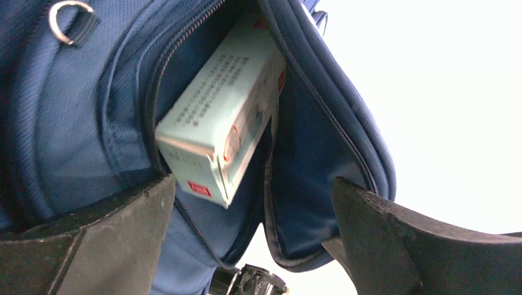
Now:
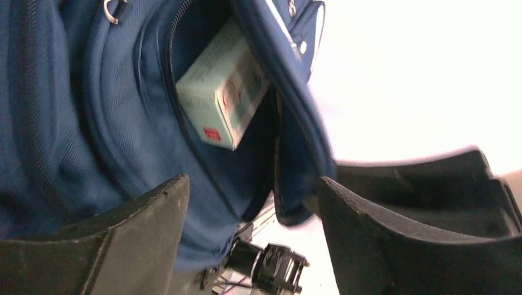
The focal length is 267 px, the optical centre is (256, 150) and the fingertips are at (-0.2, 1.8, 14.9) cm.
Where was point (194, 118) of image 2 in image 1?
[177, 169]
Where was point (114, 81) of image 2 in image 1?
[61, 124]
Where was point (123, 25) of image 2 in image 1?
[82, 46]
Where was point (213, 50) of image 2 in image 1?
[208, 78]
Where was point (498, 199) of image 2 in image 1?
out of view
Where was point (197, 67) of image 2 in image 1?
[186, 102]
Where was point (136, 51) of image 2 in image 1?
[100, 84]
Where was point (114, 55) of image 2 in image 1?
[64, 86]
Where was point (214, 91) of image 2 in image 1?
[213, 146]
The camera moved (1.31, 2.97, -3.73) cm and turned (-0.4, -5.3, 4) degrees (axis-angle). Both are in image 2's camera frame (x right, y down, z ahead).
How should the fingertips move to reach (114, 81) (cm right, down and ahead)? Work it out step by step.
Same point in image 1: (61, 124)
Lens distortion: small
Corrected for the turn = (61, 124) rotated by (0.4, 5.3, -4) degrees = (95, 136)
Shift in y = 136 - 81 = 55 px
Pixels from centre = 136 - 150 = -14 px
Depth = (focal length * move down - pixels from centre * move ahead) / shift = (267 * 2.97 - (-14) * (-3.73)) / 55 = (792.99 - 52.22) / 55 = 740.77 / 55 = 13.5 cm
Right of the camera = (x - centre x) * depth / focal length = (114 - 256) * 13.5 / 267 = -7.2 cm
Down from the camera = (y - centre y) * depth / focal length = (81 - 150) * 13.5 / 267 = -3.5 cm
From the fingertips = (right, down, depth) - fingertips = (-7.2, -3.5, 13.5) - (-0.2, 1.8, 14.9) = (-7.0, -5.3, -1.4) cm
Between the fingers? no
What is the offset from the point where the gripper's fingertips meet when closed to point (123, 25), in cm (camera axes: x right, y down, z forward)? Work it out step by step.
Same point in image 1: (82, 46)
Lens distortion: small
Corrected for the turn = (82, 46) rotated by (0.4, 5.3, -4) degrees = (109, 60)
Shift in y = 60 - 25 = 35 px
Pixels from centre = 60 - 150 = -90 px
Depth = (focal length * move down - pixels from centre * move ahead) / shift = (267 * 2.97 - (-90) * (-3.73)) / 35 = (792.99 - 335.7) / 35 = 457.29 / 35 = 13.1 cm
Right of the camera = (x - centre x) * depth / focal length = (123 - 256) * 13.1 / 267 = -6.5 cm
Down from the camera = (y - centre y) * depth / focal length = (25 - 150) * 13.1 / 267 = -6.1 cm
From the fingertips = (right, down, depth) - fingertips = (-6.5, -6.1, 13.1) - (-0.2, 1.8, 14.9) = (-6.3, -7.9, -1.8) cm
Between the fingers? no
